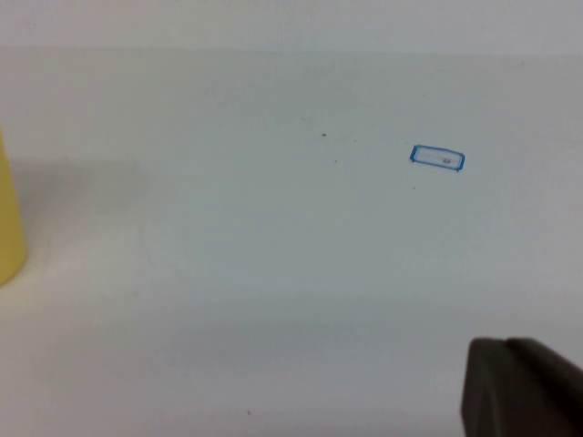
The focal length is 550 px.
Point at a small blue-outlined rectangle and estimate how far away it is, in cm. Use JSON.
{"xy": [437, 159], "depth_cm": 39.4}
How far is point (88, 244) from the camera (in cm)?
32.4
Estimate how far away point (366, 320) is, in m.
0.291
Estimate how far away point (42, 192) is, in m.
0.356
